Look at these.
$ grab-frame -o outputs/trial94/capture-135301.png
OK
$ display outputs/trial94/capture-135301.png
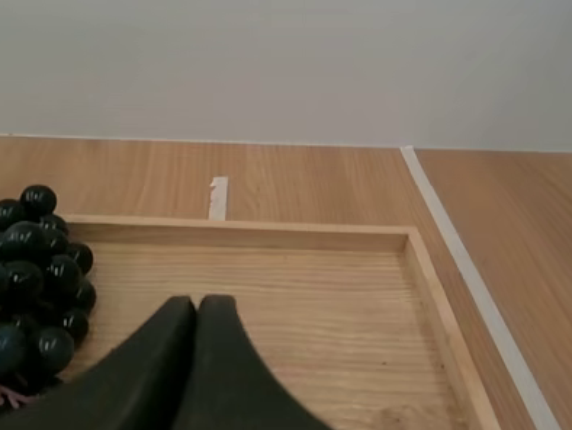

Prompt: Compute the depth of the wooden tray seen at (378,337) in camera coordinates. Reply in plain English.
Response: Looks like 308 mm.

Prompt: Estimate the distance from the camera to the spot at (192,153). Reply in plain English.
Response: Roughly 474 mm from the viewpoint.

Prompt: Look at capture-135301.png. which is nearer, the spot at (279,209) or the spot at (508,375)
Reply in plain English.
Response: That would be the spot at (508,375).

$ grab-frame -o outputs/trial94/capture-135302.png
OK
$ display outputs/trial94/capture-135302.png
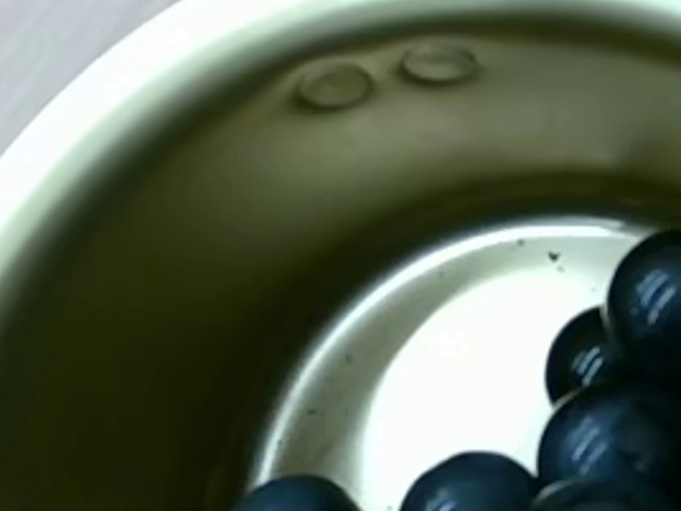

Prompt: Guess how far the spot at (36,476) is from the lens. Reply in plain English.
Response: Approximately 151 mm.

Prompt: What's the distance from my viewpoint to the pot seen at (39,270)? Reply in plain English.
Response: Roughly 137 mm from the viewpoint.

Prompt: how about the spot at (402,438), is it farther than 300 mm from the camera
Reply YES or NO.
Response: NO

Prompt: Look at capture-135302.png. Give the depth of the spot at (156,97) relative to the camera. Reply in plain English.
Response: 129 mm or so.

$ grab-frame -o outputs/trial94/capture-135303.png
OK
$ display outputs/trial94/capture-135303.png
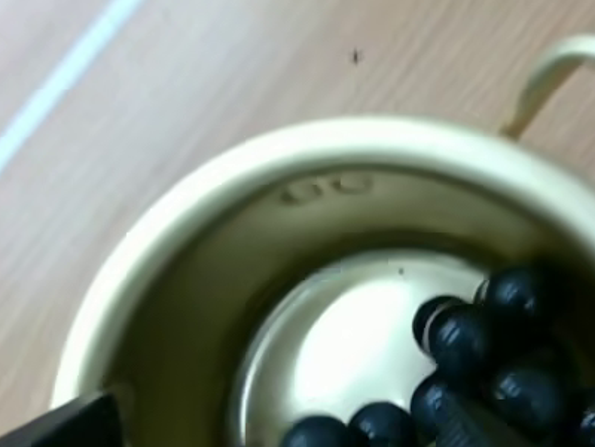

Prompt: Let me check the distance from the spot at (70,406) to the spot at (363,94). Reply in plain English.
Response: About 156 mm, straight-line.

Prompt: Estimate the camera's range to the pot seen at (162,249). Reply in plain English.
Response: The pot seen at (162,249) sits about 156 mm away.

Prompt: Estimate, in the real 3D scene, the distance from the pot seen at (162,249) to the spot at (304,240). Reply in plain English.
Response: My estimate is 48 mm.

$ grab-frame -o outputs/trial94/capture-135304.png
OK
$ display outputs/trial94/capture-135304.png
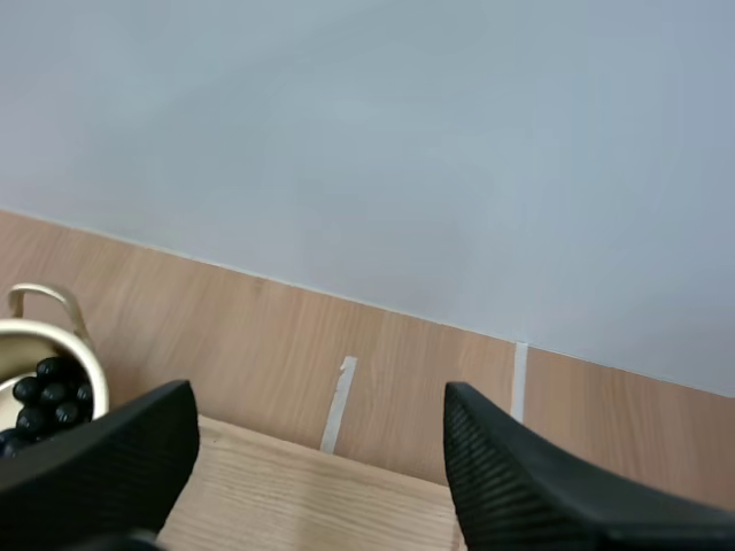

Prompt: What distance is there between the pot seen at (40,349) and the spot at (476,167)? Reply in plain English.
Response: Close to 359 mm.

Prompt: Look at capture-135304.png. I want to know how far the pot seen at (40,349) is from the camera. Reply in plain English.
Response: The pot seen at (40,349) sits about 351 mm away.

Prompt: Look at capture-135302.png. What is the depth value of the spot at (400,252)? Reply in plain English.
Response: It's 177 mm away.

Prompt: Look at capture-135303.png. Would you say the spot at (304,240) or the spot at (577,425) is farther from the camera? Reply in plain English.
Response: The spot at (304,240) is the more distant one.

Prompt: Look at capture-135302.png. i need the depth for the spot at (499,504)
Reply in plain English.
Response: Around 121 mm.

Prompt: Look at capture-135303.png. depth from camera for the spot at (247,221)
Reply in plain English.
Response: It's roughly 163 mm from the lens.

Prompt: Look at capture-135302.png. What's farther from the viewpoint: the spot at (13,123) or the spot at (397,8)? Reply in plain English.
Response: The spot at (13,123) sits farther back.

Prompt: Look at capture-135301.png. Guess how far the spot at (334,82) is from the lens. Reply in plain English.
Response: 467 mm.

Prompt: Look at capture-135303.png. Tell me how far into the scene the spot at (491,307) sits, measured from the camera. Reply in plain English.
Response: Maybe 138 mm.

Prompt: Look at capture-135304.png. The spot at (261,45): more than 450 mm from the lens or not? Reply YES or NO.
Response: NO

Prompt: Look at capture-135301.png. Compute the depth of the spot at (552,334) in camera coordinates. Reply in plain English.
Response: It's about 330 mm away.

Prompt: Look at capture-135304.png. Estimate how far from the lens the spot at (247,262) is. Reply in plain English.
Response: Roughly 440 mm from the viewpoint.

